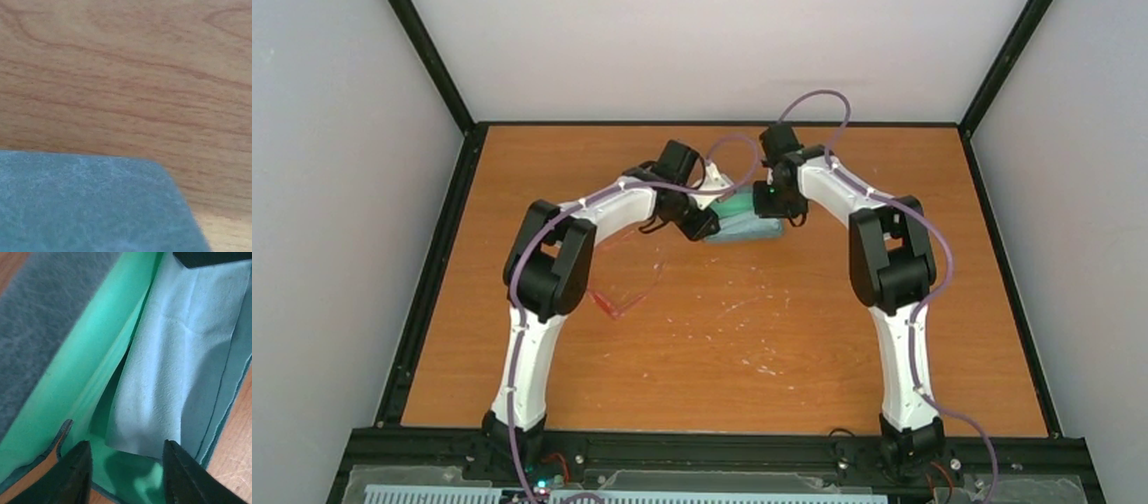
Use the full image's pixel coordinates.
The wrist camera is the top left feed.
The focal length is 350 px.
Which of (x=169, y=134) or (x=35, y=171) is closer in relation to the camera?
(x=35, y=171)

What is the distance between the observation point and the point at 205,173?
0.113 meters

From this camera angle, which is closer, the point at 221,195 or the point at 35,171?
the point at 35,171

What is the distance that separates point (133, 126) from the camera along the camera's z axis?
11.1 cm

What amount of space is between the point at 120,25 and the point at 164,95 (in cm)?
2.5

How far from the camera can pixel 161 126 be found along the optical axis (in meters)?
0.111

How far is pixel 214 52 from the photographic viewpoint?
10.8cm

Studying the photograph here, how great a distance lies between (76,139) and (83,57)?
0.085 feet

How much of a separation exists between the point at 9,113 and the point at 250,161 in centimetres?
7.6

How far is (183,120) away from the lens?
11.1 cm

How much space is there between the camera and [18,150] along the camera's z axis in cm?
11.2

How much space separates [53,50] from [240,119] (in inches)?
2.38

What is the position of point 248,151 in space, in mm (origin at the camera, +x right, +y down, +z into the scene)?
(36, 8, 112)

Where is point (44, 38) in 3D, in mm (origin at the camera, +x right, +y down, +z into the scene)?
(-25, -27, 107)

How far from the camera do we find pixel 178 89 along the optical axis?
109mm

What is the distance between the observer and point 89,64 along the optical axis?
108 millimetres

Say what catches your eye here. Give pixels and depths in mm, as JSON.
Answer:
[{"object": "table", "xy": [155, 11], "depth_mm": 106}]
